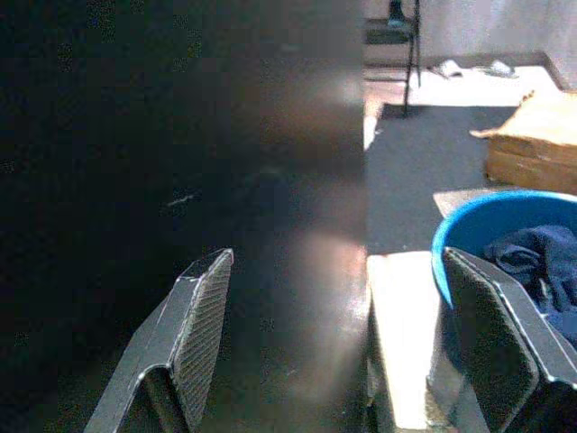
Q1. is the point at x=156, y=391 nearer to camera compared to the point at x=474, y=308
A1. yes

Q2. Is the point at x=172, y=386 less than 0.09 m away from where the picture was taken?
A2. yes

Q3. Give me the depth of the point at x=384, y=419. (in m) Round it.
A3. 0.63 m

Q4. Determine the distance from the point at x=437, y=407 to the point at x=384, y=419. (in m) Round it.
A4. 0.10 m

